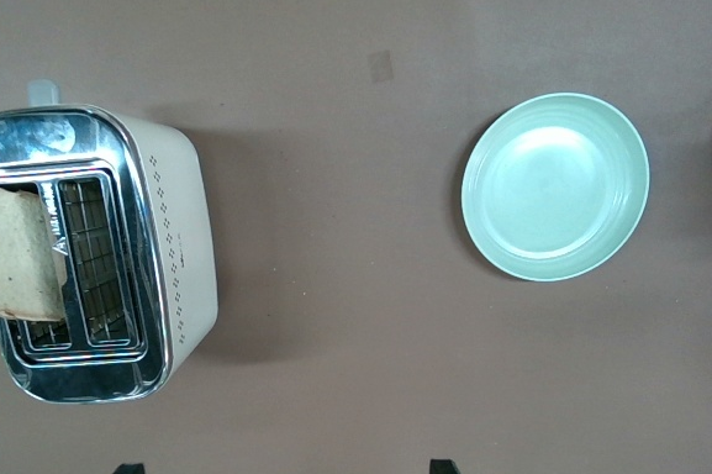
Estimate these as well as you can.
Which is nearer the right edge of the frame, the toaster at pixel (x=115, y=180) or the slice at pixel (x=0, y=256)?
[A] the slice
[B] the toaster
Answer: [B]
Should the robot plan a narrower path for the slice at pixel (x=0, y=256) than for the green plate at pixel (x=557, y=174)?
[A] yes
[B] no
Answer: [A]
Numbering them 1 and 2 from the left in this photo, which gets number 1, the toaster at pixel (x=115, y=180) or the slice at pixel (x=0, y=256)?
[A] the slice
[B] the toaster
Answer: [A]
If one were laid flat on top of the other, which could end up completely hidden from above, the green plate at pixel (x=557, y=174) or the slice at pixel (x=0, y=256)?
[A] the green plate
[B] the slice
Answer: [B]
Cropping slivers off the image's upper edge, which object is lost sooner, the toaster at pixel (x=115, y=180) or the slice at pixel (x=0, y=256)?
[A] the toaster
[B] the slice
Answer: [A]
